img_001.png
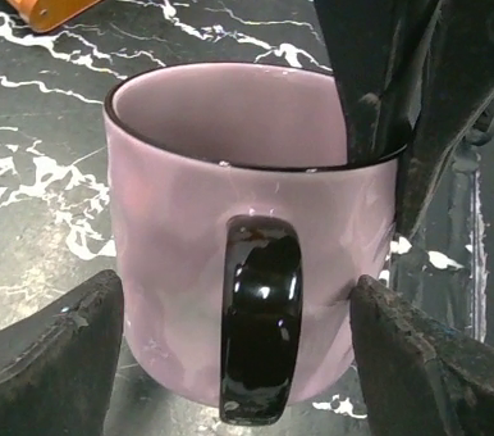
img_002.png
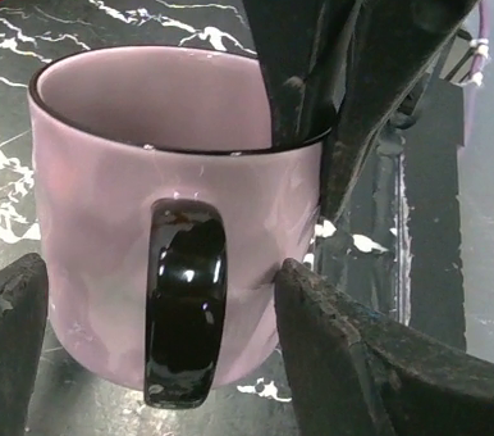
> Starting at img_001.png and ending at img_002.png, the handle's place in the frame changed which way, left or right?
Left
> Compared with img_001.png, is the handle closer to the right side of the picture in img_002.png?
No
